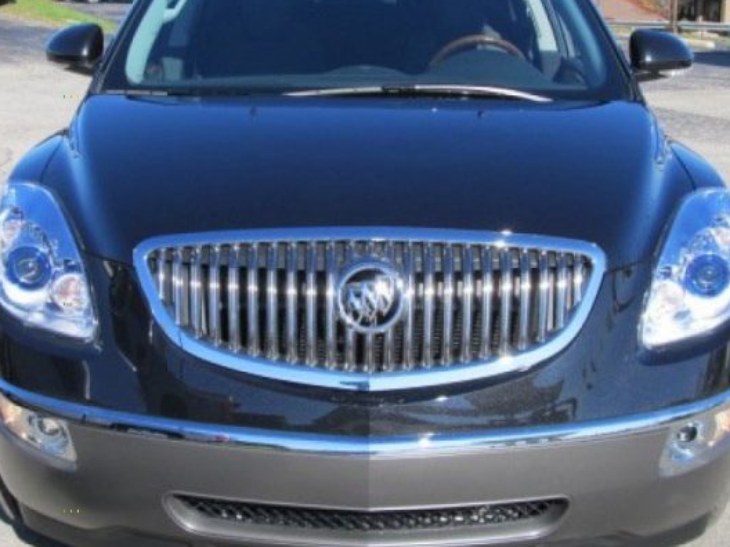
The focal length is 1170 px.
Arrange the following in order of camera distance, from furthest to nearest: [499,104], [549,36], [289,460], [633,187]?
[549,36] → [499,104] → [633,187] → [289,460]

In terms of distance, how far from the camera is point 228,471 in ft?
8.60

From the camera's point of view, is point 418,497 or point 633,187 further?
point 633,187

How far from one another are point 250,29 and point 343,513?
2121 millimetres

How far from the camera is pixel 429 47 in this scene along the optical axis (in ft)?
13.7

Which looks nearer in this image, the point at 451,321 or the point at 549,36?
the point at 451,321

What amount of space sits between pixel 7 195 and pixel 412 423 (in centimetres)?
136

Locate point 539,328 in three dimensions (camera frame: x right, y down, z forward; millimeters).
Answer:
(406, 126, 2726)

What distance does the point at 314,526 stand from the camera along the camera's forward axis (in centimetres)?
268

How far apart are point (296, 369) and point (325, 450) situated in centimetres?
20

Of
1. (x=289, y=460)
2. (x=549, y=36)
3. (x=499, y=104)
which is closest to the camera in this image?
(x=289, y=460)

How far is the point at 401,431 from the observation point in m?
2.61

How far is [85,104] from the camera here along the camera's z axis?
3.82 meters

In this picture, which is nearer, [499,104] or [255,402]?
[255,402]

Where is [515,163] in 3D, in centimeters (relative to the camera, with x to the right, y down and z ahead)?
(41, -30, 316)

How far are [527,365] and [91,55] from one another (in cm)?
262

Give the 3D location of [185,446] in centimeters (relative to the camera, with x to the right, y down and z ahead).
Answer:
(-40, 39, 262)

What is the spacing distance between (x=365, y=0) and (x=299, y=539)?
2.33 metres

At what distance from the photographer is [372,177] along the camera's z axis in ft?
9.86

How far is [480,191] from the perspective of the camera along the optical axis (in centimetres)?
295

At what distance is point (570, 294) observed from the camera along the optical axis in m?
2.75

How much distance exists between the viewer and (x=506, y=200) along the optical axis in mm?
2910

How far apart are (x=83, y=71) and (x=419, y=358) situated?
2590 millimetres
